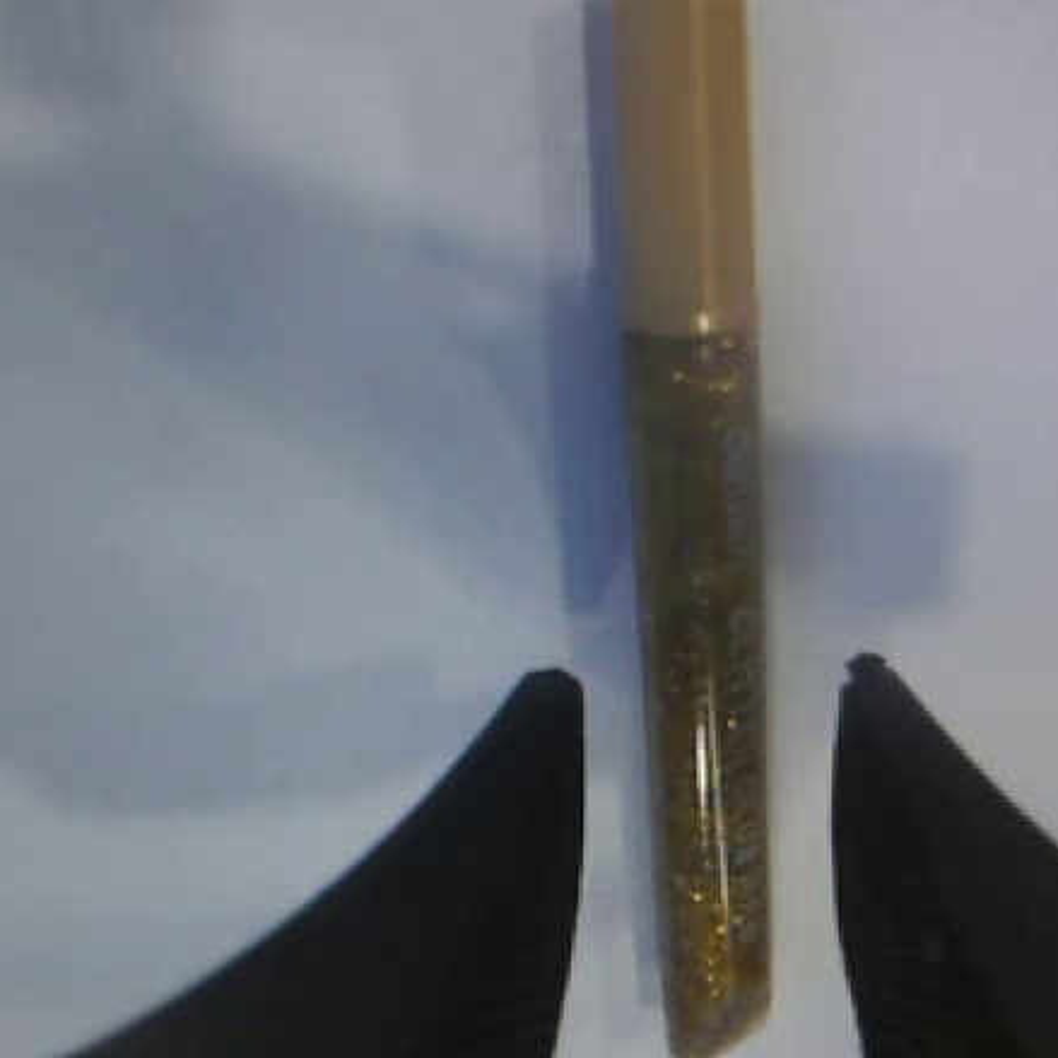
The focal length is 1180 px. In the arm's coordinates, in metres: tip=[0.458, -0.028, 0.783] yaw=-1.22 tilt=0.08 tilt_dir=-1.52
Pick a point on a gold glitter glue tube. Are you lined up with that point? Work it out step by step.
Gold glitter glue tube: at (690, 456)
Going straight down, the gripper lands at: (704, 688)
Gap right in the picture: about -0.002 m
Gap up in the picture: about 0.027 m
Picture right, in the arm's axes = (cos(yaw), sin(yaw)) = (cos(-1.22), sin(-1.22)) = (0.344, -0.939)
Picture up, in the arm's axes = (-sin(yaw), cos(yaw)) = (0.939, 0.344)
Move = gap right * picture right + gap up * picture up = -0.002 * (0.344, -0.939) + 0.027 * (0.939, 0.344) = (0.025, 0.011) m
Target = tip + move = (0.458, -0.028) + (0.025, 0.011) = (0.483, -0.017) m
Distance to move = sqrt(0.025^2 + 0.011^2) = 0.027 m
Lined up (within 0.02 m)? 0.027 >= 0.02, so no
